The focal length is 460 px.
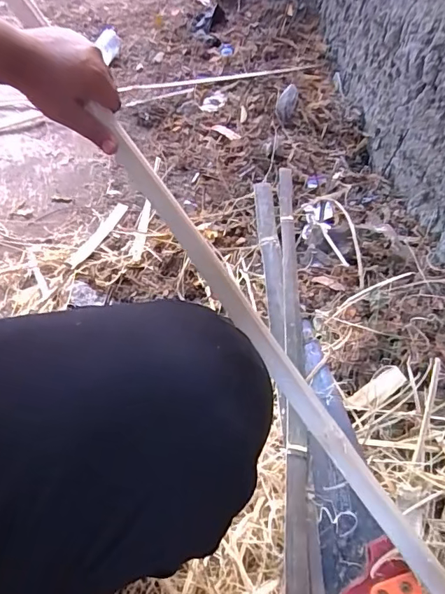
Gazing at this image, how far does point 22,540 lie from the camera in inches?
10.77

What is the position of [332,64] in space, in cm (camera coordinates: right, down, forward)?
(32.2, -68.2, 136.4)

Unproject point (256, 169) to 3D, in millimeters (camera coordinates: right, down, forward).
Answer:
(76, -285, 1040)

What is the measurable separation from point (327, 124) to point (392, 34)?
244 mm

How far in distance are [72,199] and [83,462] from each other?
88.8 cm

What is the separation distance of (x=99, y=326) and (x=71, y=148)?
3.401 ft

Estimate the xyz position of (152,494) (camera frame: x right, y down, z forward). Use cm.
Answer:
(-4.4, 12.4, 29.3)

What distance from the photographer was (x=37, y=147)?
1206 mm

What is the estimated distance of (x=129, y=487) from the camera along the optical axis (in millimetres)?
291

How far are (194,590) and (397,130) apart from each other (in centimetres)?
91.6

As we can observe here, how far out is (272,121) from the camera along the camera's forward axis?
1184 millimetres

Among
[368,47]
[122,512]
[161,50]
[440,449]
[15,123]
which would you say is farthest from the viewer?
[161,50]

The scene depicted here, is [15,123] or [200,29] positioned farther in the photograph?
[200,29]

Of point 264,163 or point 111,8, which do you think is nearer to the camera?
point 264,163

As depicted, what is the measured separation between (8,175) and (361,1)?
0.983 metres

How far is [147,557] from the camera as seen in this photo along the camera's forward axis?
29.2 centimetres

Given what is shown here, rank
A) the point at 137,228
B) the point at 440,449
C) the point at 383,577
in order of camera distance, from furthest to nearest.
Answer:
1. the point at 137,228
2. the point at 440,449
3. the point at 383,577

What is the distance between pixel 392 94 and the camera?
1.008m

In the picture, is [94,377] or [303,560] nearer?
[94,377]

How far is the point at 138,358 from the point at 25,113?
1.239m

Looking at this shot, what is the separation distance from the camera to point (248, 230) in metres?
0.953

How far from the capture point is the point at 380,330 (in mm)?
657

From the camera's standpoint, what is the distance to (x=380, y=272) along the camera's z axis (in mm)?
792
